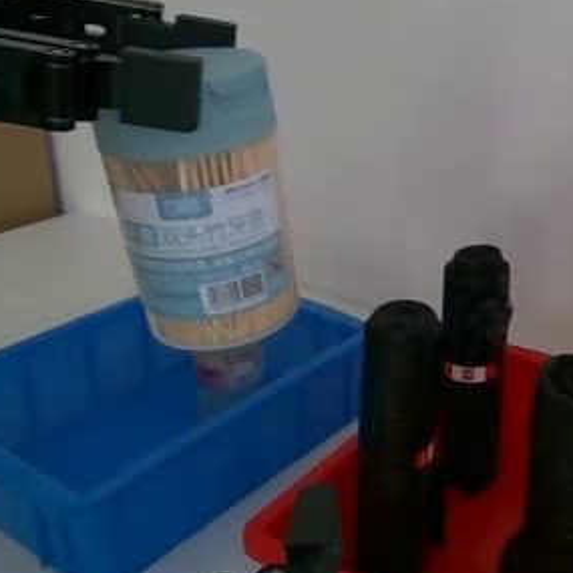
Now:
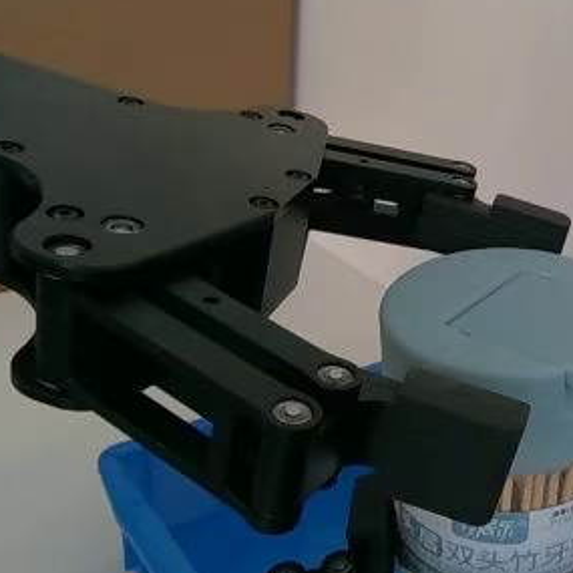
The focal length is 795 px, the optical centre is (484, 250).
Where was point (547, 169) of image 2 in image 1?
[298, 89]
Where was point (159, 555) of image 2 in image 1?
out of view
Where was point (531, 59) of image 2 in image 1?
out of view
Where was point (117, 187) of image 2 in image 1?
out of view
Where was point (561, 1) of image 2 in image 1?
out of view
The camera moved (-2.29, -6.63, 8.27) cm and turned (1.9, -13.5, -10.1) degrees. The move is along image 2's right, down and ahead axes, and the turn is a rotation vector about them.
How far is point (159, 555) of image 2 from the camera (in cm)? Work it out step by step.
In image 1: out of view, so can't triangulate
Depth by eye ≈ 37.6 cm
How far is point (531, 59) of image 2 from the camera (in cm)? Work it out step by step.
In image 1: out of view, so can't triangulate
Depth by eye ≈ 62.8 cm
